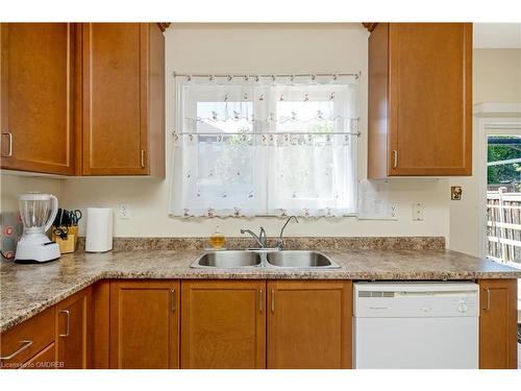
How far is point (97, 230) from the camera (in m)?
2.020
